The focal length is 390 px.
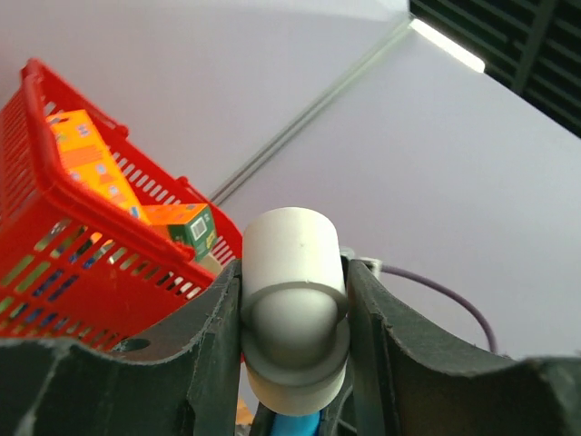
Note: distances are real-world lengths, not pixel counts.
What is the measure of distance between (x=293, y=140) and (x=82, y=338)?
0.753 m

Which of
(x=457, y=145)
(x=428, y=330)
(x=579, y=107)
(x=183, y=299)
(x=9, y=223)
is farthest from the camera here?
(x=579, y=107)

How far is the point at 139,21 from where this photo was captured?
2.044ft

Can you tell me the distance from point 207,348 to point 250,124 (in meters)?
0.921

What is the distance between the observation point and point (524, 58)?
90.00 inches

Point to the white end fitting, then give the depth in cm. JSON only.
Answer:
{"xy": [290, 263], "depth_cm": 11.7}

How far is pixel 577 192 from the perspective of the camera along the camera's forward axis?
2.674ft

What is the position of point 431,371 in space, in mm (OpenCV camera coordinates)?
(18, 20, 49)

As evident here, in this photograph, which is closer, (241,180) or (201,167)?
(201,167)

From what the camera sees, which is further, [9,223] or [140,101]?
[140,101]

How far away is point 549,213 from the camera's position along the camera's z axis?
32.26 inches

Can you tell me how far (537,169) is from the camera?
33.58 inches

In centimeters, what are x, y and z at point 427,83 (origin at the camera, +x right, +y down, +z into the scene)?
(35.0, -34.5, 99.5)

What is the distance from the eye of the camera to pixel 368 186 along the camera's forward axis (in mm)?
960

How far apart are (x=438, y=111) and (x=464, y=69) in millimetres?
131

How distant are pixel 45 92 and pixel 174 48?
9.65 inches

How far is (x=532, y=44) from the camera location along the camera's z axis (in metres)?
2.180

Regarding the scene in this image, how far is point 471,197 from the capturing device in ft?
2.881
